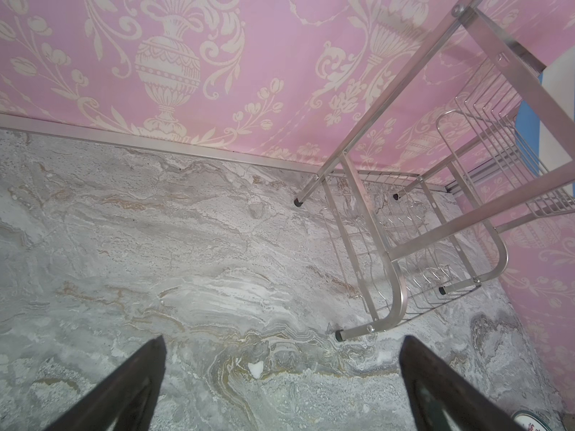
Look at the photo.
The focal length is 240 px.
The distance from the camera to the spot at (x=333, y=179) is 560 millimeters.
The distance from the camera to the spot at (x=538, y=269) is 666 millimeters.
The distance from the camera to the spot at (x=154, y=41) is 292 millimeters.
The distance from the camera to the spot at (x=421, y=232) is 624 millimeters.
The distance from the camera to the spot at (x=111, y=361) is 256 millimeters.
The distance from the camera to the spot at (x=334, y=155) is 367 millimeters.
